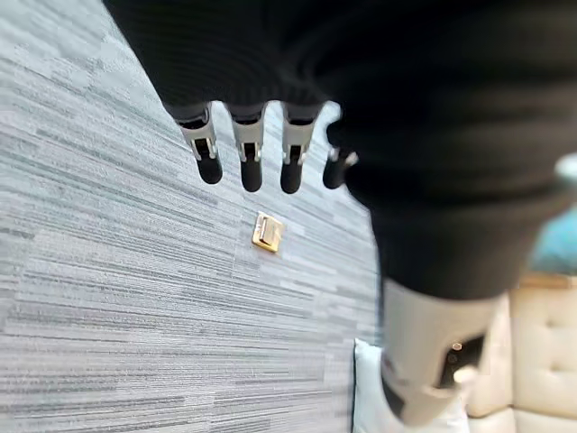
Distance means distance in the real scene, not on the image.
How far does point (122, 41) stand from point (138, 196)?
387 mm

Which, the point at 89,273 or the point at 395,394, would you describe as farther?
the point at 89,273

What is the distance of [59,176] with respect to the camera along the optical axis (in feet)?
1.863

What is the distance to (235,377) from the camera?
0.773 meters

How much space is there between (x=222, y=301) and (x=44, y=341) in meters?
0.370

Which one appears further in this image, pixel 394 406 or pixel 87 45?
pixel 87 45

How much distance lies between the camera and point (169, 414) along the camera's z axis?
64.6 cm

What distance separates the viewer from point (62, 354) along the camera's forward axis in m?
0.527

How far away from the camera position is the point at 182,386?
674 millimetres

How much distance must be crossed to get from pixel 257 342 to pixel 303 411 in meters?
0.311

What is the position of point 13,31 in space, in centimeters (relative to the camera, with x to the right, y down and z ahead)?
(-56.2, -40.8, 54.5)

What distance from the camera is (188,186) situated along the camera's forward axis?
0.753 meters

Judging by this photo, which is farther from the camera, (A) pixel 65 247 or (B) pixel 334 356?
(B) pixel 334 356

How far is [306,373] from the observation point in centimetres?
95.5

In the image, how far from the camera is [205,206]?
2.555 ft

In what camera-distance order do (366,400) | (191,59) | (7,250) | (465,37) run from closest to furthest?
(465,37) < (191,59) < (7,250) < (366,400)

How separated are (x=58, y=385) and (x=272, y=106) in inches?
37.86

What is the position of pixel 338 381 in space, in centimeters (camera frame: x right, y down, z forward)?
(17.3, 56.4, 106.4)

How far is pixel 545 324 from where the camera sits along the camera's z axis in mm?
1388

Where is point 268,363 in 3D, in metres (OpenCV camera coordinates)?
(-0.075, 0.400, 0.854)

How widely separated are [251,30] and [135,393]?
74.6cm

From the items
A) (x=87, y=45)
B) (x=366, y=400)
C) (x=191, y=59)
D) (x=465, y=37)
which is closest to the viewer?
(x=465, y=37)

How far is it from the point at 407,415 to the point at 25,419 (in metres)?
0.698
